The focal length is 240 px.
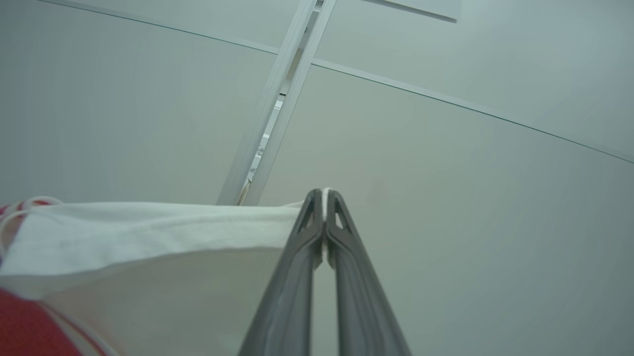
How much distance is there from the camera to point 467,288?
19.87 inches

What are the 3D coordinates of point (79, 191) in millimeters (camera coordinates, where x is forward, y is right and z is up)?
(509, -514, -27)

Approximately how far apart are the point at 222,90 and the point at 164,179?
0.795 feet

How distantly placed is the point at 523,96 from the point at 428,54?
0.233 m

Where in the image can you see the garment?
(148, 233)

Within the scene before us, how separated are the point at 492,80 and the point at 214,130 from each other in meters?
0.648

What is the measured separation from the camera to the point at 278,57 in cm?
57.2

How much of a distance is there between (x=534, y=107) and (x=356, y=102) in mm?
400

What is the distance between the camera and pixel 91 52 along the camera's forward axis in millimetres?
559

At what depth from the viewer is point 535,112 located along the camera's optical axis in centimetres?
53.4

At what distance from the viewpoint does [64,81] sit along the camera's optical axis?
21.48 inches

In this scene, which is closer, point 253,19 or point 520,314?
point 520,314

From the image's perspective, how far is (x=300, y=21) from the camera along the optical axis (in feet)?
1.897

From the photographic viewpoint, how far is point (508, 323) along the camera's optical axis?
489 mm

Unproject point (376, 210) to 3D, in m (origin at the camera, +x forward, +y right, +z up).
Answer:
(0.531, 0.129, -0.070)

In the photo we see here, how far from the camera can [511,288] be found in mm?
504
